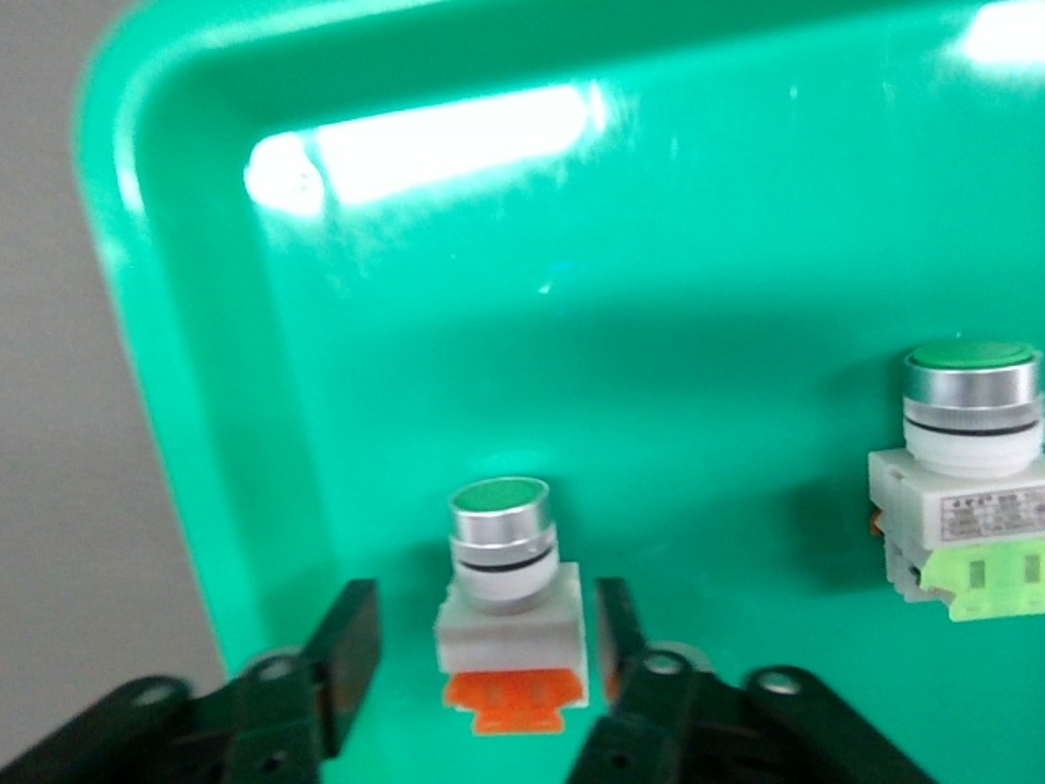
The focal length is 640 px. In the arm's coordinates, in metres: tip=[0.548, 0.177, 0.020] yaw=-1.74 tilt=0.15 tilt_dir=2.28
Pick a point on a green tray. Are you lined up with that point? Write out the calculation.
Green tray: pixel (626, 252)
Where the gripper would land: (487, 638)
Gap right in the image ≈ 0.036 m
Gap up in the image ≈ 0.097 m
Image right, in the arm's axes = (cos(yaw), sin(yaw)) = (cos(-1.74), sin(-1.74)) = (-0.168, -0.986)
Image up, in the arm's axes = (-sin(yaw), cos(yaw)) = (0.986, -0.168)
Move = gap right × image right + gap up × image up = 0.036 × (-0.168, -0.986) + 0.097 × (0.986, -0.168) = (0.090, -0.052) m
Target = tip + move = (0.548, 0.177) + (0.090, -0.052) = (0.638, 0.125) m
Length of the move = √(0.090² + (-0.052)²) = 0.104 m
Lined up (within 0.02 m)? 0.104 ≥ 0.02, so no
